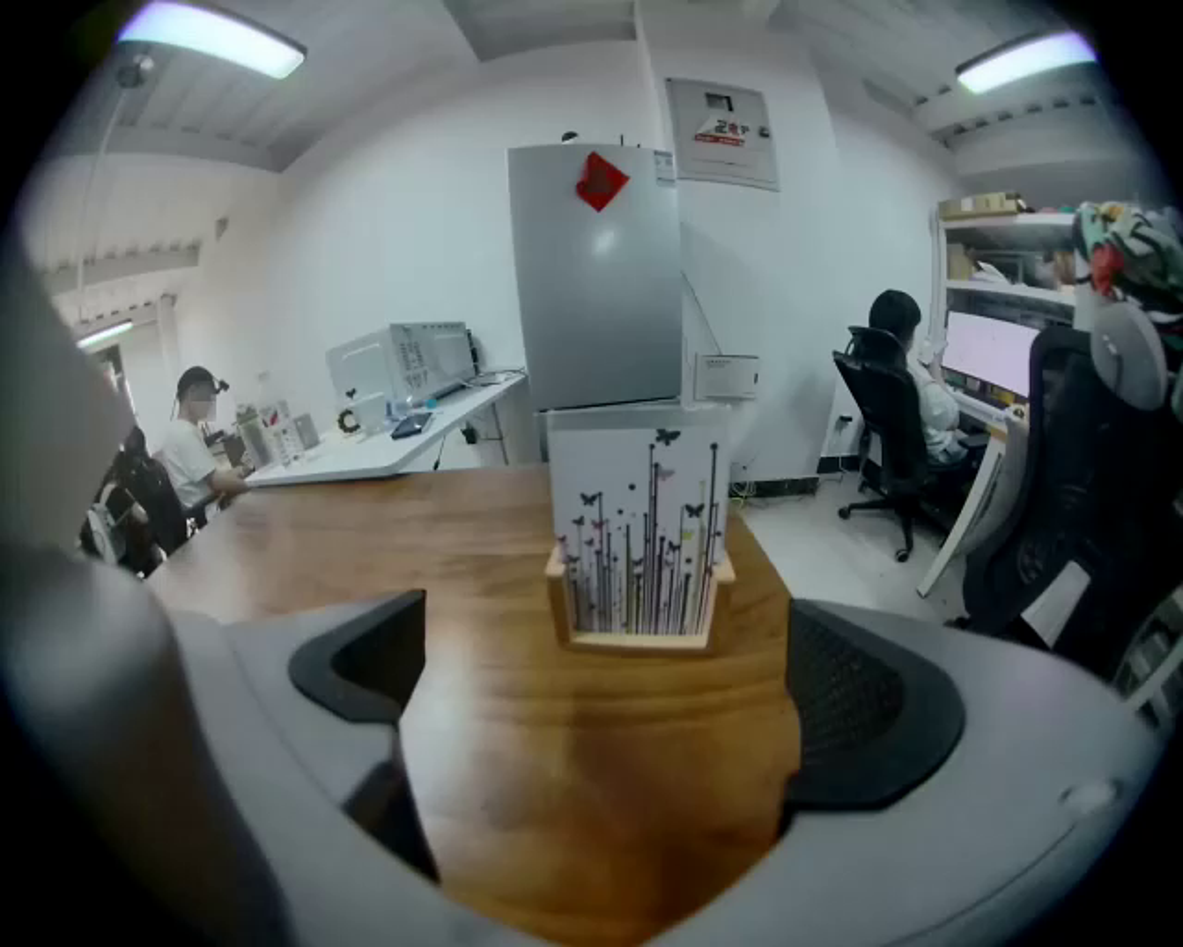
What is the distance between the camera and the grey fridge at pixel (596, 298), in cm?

Approximately 79.0 cm.

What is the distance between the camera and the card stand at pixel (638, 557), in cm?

Approximately 15.2 cm.

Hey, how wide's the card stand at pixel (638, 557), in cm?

Approximately 9.4 cm.

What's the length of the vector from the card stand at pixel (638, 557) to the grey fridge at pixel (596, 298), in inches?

Approximately 34.0 in.

